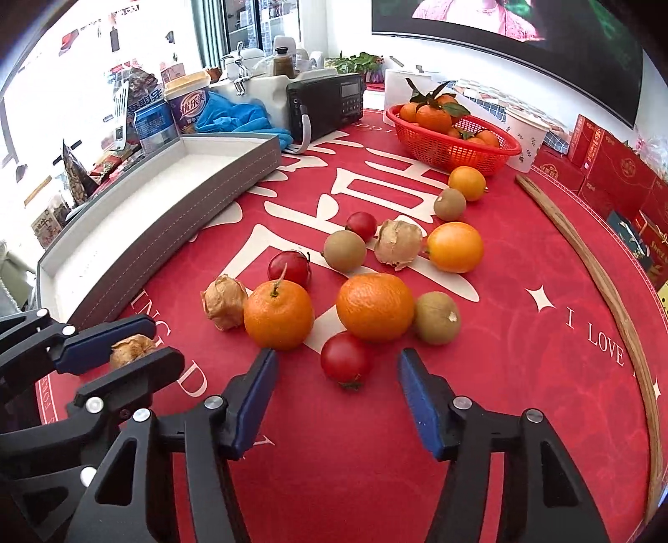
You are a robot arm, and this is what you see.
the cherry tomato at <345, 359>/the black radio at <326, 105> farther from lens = the black radio
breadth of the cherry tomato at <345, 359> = 2.4 centimetres
